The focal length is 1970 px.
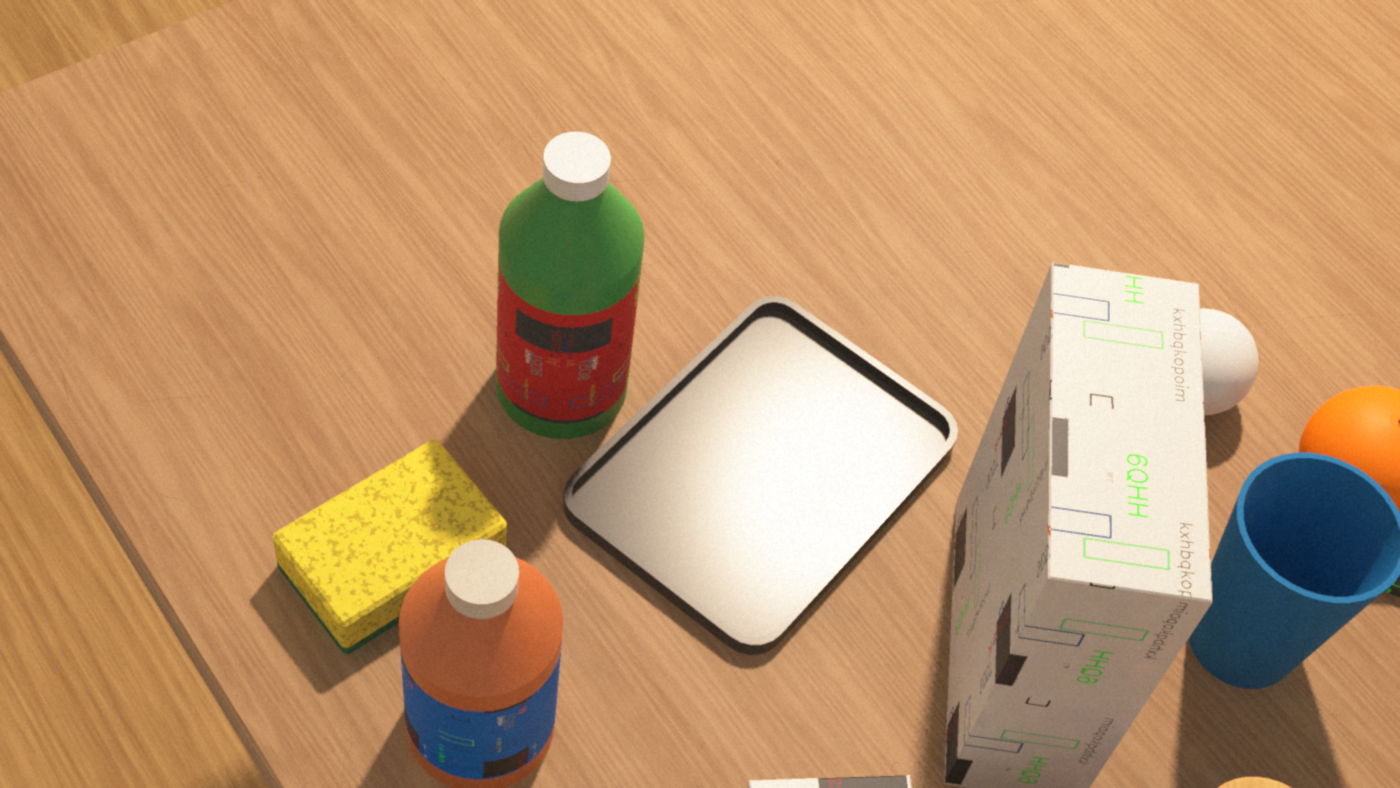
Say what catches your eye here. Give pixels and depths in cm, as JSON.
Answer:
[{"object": "sponge", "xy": [382, 542], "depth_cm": 93.8}, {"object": "cup", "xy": [1308, 546], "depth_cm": 95.9}]

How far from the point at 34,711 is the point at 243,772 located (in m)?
0.204

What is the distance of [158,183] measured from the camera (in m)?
1.085

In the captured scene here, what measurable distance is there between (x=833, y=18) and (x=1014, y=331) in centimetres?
24.8

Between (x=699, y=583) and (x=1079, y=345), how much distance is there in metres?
0.246

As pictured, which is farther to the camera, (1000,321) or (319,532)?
(1000,321)

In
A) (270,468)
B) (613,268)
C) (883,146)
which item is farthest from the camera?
(883,146)

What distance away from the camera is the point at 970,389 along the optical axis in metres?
1.060

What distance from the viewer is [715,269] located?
3.572ft

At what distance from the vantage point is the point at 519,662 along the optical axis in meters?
0.822

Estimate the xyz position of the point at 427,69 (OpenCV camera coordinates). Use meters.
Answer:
(-0.159, -0.190, 1.151)

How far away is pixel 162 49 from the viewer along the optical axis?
1140 mm

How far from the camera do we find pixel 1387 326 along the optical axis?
111.2 centimetres

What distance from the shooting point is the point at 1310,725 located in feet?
3.171

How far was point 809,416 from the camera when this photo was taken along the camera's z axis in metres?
1.036

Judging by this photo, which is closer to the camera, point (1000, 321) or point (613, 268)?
point (613, 268)

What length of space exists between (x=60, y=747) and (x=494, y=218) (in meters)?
0.952

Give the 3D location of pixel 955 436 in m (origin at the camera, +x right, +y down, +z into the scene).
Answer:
(0.133, 0.022, 1.028)
